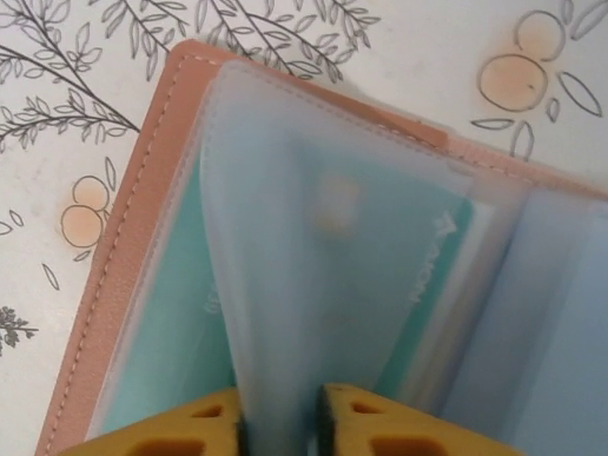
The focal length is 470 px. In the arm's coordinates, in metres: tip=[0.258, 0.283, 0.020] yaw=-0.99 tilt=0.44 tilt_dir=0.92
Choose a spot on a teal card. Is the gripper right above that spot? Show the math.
Teal card: at (438, 268)
Where the gripper would land: (286, 409)
Error right in the image ≈ 0.030 m
Error up in the image ≈ 0.028 m
Image right, in the arm's axes = (cos(yaw), sin(yaw)) = (cos(-0.99), sin(-0.99)) = (0.549, -0.836)
Image up, in the arm's axes = (-sin(yaw), cos(yaw)) = (0.836, 0.549)
Move = error right × image right + error up × image up = 0.030 × (0.549, -0.836) + 0.028 × (0.836, 0.549) = (0.040, -0.010) m
Target = tip + move = (0.258, 0.283) + (0.040, -0.010) = (0.298, 0.273) m
Distance to move = √(0.040² + (-0.010)²) = 0.041 m
Lined up (within 0.02 m)? 0.041 ≥ 0.02, so no
